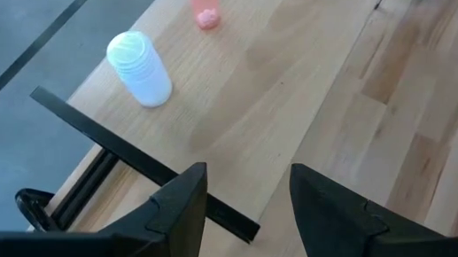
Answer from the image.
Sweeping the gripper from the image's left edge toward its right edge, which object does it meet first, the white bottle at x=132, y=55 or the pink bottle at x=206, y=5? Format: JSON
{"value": "the white bottle"}
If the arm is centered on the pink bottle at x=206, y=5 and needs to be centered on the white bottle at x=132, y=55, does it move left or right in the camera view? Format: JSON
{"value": "left"}
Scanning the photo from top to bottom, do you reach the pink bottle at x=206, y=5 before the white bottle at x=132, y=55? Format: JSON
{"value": "yes"}
